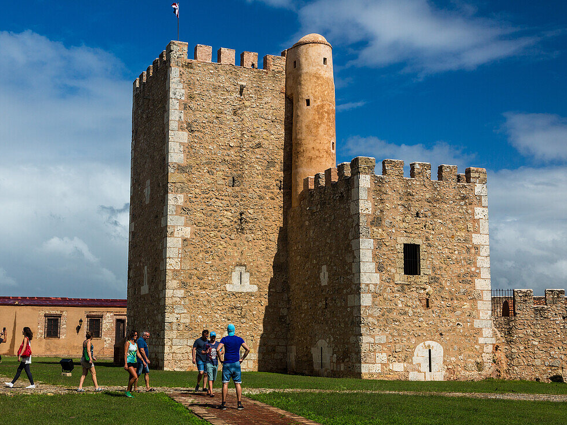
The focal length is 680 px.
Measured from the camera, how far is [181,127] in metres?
24.2

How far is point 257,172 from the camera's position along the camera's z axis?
25003 millimetres

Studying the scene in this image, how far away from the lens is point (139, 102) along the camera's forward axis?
28024 mm

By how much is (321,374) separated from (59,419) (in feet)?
40.1

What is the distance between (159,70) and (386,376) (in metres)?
14.1

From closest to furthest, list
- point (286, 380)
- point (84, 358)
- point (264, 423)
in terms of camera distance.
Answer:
point (264, 423), point (84, 358), point (286, 380)

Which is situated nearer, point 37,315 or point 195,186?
point 195,186

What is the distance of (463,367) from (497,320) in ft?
6.93

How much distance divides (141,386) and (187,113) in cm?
1104

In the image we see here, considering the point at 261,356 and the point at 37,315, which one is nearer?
the point at 261,356

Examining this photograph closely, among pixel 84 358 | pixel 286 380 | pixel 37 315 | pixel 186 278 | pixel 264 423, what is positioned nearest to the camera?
pixel 264 423

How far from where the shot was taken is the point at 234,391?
15.7m

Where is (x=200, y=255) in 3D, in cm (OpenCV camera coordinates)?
(-290, 152, 2359)

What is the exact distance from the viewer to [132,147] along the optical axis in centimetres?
2844

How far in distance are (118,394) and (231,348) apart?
295 cm

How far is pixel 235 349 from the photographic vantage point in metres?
13.3

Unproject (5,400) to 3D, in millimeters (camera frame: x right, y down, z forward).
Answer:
(-5376, 3648, 13001)

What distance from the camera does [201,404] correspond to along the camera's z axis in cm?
1298

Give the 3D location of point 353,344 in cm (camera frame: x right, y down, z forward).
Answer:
(210, 394, 2029)

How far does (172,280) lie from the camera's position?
23.0m

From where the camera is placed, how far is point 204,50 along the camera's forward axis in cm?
2511

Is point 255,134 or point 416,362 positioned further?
point 255,134

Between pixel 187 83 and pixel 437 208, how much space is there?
32.8 ft
